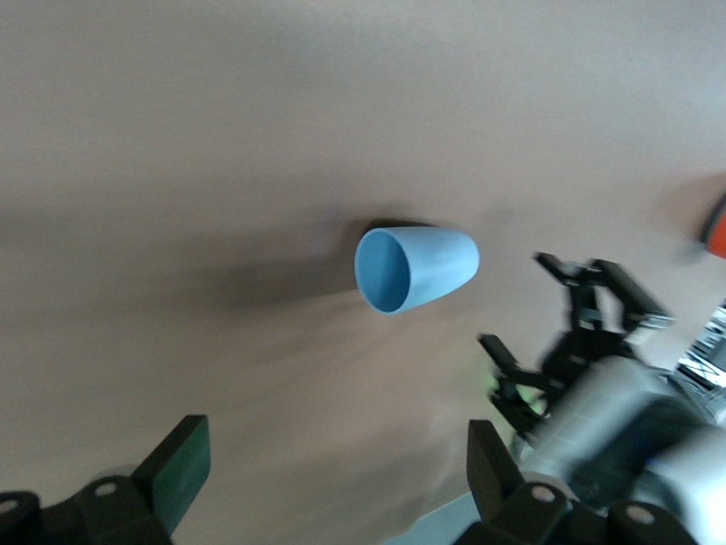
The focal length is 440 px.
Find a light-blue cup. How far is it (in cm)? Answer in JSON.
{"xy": [435, 269], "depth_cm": 38.6}
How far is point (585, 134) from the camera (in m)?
0.511
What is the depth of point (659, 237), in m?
0.787
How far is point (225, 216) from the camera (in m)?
0.326
